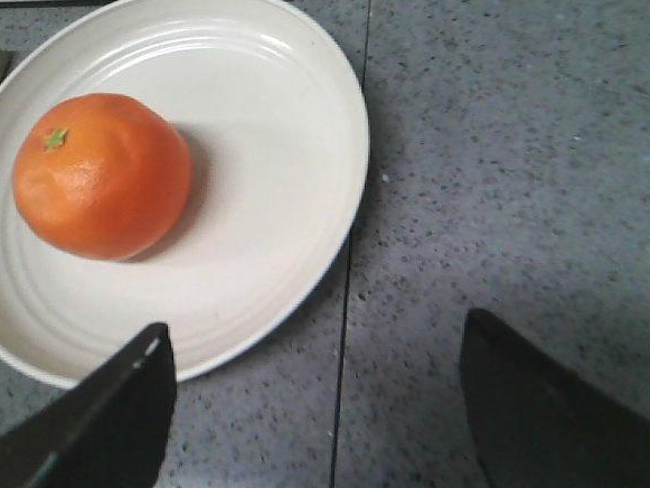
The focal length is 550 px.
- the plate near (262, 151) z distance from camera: 26.3 cm
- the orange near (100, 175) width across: 6.8 cm
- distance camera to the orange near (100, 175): 21.0 cm
